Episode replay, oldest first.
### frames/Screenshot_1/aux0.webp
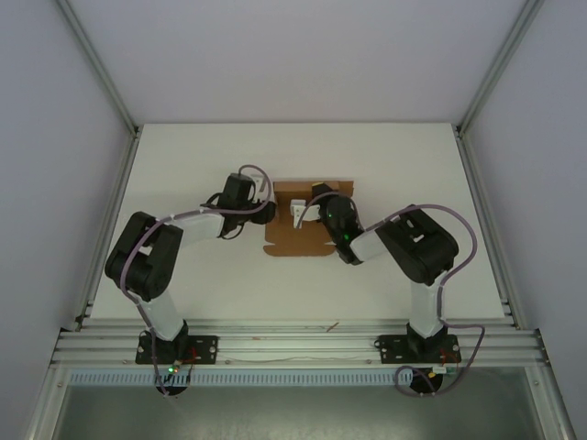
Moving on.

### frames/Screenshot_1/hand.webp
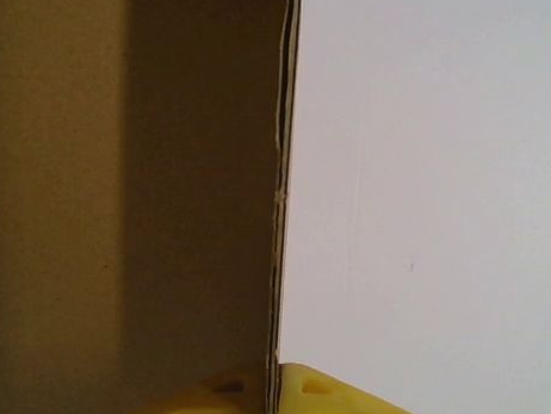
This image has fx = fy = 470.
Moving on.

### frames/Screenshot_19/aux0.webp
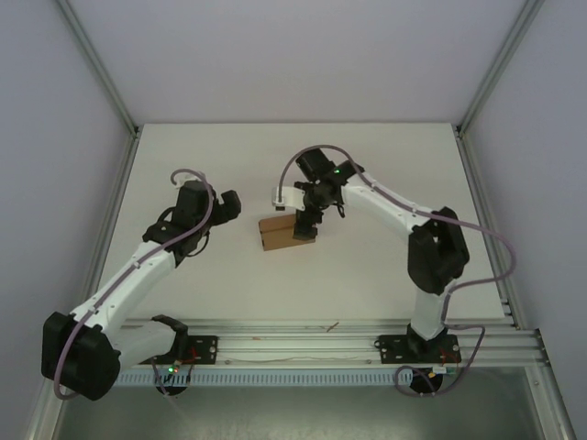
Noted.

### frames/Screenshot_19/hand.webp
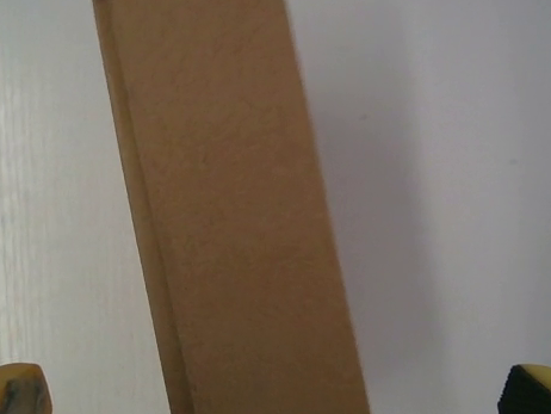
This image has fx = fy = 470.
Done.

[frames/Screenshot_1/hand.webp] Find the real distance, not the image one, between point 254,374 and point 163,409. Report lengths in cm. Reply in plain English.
A string stretched from point 254,374 to point 163,409 would measure 1.8 cm.

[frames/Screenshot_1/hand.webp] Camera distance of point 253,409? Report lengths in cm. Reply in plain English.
The camera sees point 253,409 at a depth of 7.2 cm.

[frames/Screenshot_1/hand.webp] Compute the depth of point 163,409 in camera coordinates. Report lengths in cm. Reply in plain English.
Seen from the camera, point 163,409 lies at a depth of 7.3 cm.

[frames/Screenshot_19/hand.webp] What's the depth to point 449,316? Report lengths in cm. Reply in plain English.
Relative to the camera, point 449,316 sits at a depth of 22.0 cm.

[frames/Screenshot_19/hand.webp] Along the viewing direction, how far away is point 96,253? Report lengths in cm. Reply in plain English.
As far as I can tell, point 96,253 is 20.4 cm from the camera.

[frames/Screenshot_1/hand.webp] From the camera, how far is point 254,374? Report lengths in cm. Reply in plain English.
Point 254,374 sits 8.5 cm from the camera.

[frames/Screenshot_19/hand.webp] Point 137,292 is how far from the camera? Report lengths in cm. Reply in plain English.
The depth of point 137,292 is 20.5 cm.

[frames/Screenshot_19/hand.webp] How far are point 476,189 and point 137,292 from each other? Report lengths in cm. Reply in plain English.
The 3D distance between point 476,189 and point 137,292 comes to 16.6 cm.

